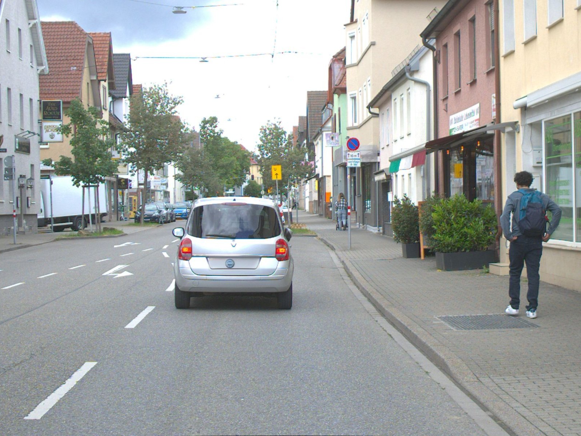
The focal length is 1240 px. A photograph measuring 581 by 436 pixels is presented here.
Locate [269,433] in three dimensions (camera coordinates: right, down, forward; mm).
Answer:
(-137, 1409, 8203)

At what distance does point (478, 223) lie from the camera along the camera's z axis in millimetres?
23916

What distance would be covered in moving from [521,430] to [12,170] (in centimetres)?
4677

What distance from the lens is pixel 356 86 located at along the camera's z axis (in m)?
73.6

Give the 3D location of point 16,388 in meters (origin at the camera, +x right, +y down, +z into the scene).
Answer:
(-2.24, 1.38, 10.15)

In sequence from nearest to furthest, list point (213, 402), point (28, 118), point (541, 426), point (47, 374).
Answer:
point (541, 426)
point (213, 402)
point (47, 374)
point (28, 118)

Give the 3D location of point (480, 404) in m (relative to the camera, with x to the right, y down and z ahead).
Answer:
(1.44, 1.40, 9.45)

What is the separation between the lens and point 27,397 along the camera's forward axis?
9576 mm

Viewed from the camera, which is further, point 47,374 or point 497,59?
point 497,59

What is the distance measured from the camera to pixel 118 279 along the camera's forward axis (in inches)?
931

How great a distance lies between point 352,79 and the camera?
7384 cm

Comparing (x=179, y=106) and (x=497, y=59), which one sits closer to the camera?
(x=497, y=59)

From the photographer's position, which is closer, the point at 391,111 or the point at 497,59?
the point at 497,59

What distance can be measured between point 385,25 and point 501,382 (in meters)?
43.0

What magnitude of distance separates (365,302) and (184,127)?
2364 inches

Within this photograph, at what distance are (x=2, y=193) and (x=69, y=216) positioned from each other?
1589cm

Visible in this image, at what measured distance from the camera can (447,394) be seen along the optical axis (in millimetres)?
10055

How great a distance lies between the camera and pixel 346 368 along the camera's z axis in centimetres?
1139

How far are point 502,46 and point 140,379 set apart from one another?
15.9 metres

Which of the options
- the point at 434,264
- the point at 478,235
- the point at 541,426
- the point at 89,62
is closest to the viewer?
the point at 541,426

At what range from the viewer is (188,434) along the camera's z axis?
8112mm

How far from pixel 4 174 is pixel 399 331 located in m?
38.3

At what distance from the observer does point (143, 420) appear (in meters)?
8.63
